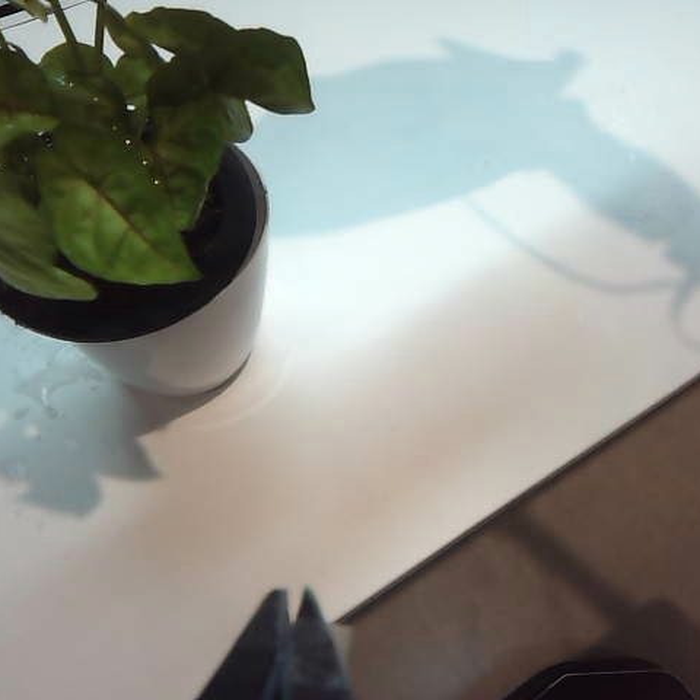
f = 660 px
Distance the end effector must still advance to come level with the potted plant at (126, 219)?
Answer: Around 0.167 metres.
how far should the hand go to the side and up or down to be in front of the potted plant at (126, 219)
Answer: 0.075 metres to the left, then 0.005 metres up.
